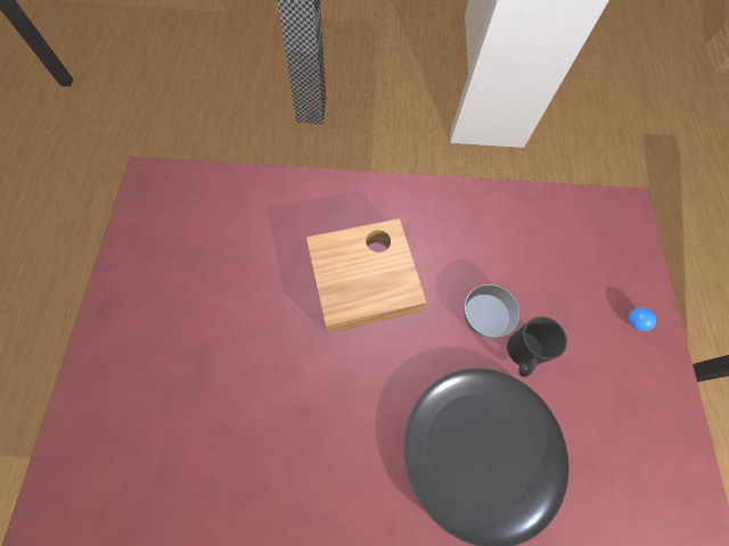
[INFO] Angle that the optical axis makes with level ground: 67°
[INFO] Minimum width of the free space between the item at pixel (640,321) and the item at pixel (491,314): 213 mm
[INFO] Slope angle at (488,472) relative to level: 0°
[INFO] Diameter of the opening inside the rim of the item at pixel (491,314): 97 mm
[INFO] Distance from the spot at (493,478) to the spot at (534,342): 246 mm
